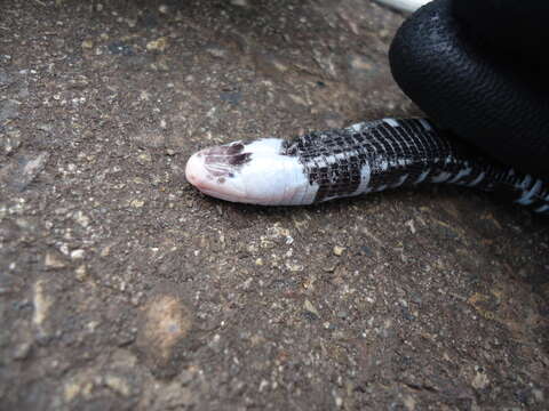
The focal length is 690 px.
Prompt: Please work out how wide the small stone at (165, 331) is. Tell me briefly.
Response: The small stone at (165, 331) has a width of 12 millimeters.

